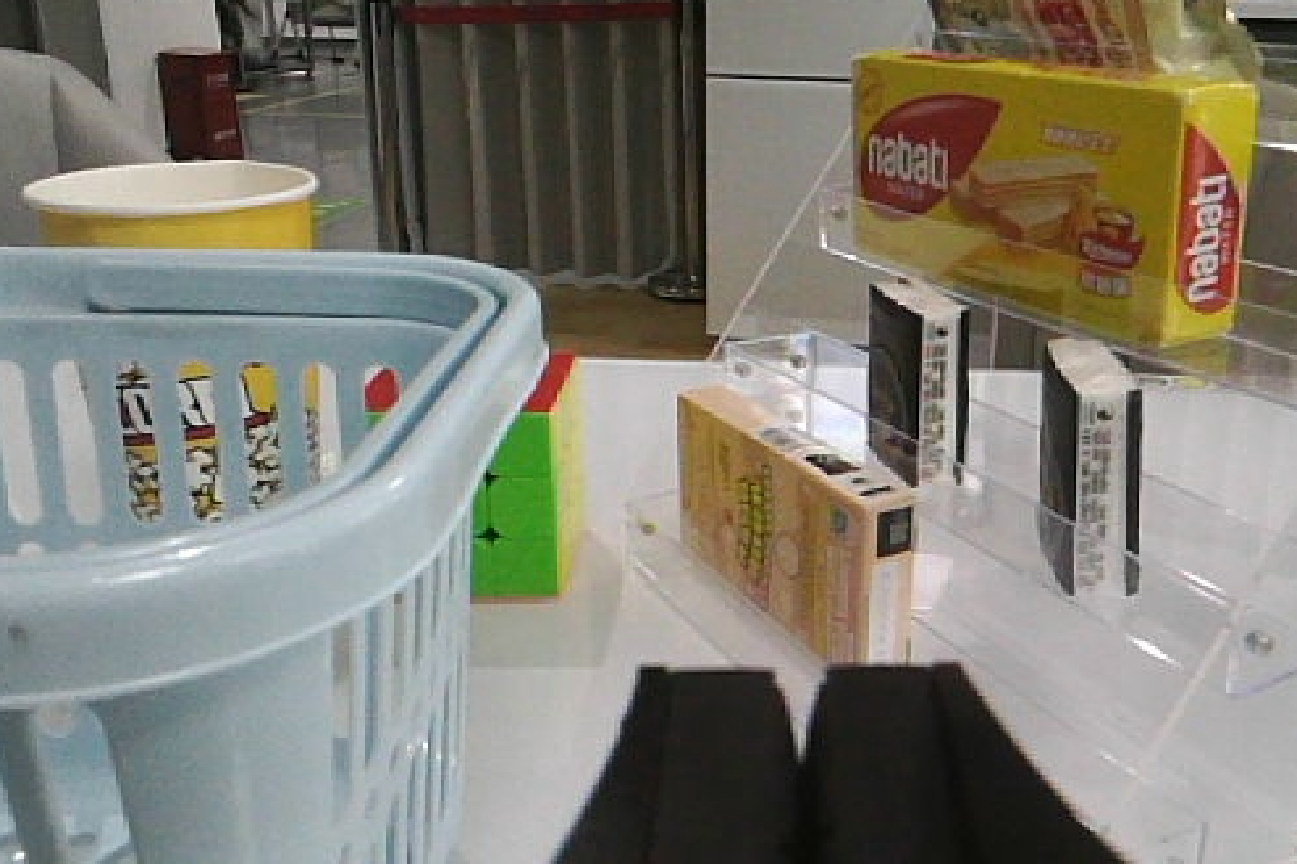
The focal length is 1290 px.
Prompt: Seen from the wrist camera, is moving the basket seen at (203, 694) toward the pale yellow box seen at (1067, 193) a move to the right or to the left?
Response: right

Prompt: The pale yellow box seen at (1067, 193) won't move. To reach it, does the basket seen at (203, 694) go up or down in the image?
Response: up

Prompt: in terms of distance from the camera, is the pale yellow box seen at (1067, 193) farther or closer than the basket seen at (203, 694)?
Response: farther

Prompt: Is the gripper opening of 1.9 inches wide enough to fit around the pale yellow box seen at (1067, 193)? Write 1 for yes and 0 for no.
Response: 0

